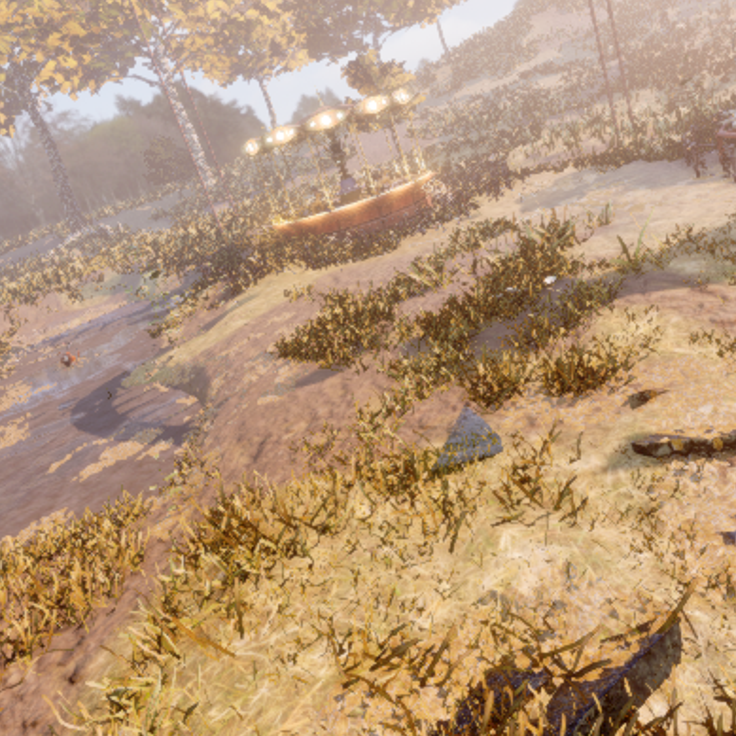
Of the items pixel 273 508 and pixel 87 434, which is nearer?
pixel 273 508

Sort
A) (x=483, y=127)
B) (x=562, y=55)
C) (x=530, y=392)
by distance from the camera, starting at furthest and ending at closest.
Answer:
(x=562, y=55) > (x=483, y=127) > (x=530, y=392)

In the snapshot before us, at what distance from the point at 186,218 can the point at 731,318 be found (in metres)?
46.2

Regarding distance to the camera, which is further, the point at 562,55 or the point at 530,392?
the point at 562,55

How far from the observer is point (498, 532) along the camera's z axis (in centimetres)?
551

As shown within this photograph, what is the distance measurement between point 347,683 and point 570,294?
819cm

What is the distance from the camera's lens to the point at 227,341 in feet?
51.4

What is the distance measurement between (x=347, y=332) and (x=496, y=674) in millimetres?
8516

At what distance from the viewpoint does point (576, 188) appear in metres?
19.9

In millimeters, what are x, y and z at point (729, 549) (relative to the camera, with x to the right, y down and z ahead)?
(2869, 1413, 4844)

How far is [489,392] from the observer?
7.82 meters

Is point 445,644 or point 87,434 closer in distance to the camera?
point 445,644

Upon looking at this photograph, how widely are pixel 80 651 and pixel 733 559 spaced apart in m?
5.96

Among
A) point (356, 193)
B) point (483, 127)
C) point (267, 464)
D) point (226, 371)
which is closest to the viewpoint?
point (267, 464)

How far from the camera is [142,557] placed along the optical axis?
26.1 feet

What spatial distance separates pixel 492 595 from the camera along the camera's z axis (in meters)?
4.97

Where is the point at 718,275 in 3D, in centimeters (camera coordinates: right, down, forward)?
(551, -148, 918)

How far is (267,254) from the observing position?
76.4 feet

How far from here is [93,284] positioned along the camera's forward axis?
1377 inches

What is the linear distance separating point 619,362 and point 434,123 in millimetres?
44887

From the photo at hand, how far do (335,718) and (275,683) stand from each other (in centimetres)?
57

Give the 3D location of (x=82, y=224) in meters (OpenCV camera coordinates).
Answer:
(-28.21, -14.53, 60.08)

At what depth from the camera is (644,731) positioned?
11.9 ft
